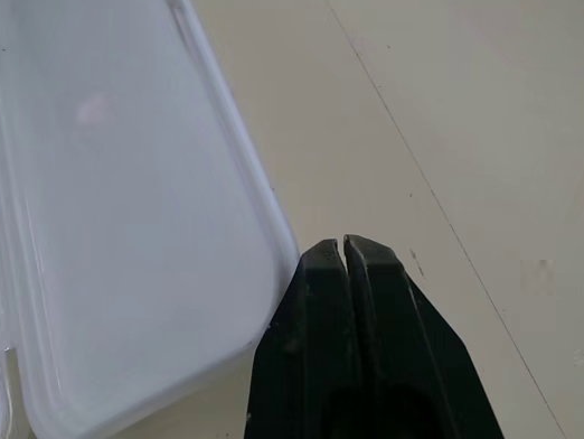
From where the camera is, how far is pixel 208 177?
0.110 metres

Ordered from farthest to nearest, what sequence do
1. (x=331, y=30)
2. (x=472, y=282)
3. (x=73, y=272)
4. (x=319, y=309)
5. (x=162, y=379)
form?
(x=331, y=30) → (x=472, y=282) → (x=73, y=272) → (x=162, y=379) → (x=319, y=309)

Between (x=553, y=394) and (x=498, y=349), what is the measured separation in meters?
0.025

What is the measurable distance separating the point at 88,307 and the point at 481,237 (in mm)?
152

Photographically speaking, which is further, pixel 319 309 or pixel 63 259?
pixel 63 259

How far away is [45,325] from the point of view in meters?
0.129

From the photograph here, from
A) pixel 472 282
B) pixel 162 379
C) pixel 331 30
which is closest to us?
pixel 162 379

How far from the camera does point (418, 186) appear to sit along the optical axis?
193 millimetres

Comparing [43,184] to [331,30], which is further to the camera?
[331,30]

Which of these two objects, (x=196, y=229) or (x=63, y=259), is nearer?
(x=196, y=229)

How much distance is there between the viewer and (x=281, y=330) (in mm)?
67

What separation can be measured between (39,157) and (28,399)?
0.249 ft

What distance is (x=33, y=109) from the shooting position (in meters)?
0.154

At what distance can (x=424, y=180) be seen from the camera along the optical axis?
195 mm

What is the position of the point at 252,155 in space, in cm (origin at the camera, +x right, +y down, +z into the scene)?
(-1.0, -1.7, 11.4)

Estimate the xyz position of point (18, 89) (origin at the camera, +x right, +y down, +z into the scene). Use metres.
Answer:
(-0.099, -0.047, 0.159)

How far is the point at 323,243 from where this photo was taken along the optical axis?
0.084 meters

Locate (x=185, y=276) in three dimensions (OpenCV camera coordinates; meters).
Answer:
(-0.025, 0.013, 0.104)

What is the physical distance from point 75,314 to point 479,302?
143mm

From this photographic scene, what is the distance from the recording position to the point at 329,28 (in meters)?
0.227

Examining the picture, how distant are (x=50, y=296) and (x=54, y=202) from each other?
0.030 metres

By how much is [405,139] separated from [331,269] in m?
0.143

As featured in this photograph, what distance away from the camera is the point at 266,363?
6.4cm
